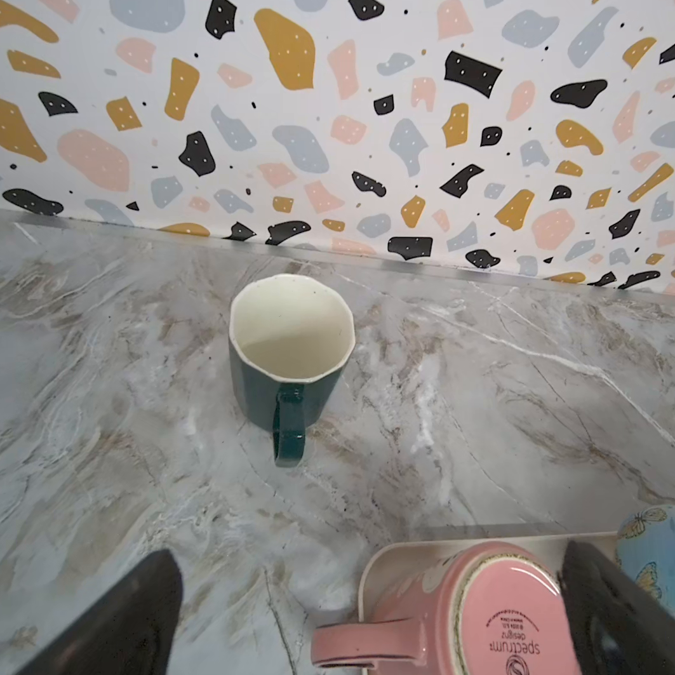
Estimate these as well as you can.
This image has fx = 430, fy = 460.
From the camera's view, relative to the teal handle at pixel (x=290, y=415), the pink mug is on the right.
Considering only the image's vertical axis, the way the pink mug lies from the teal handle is down.
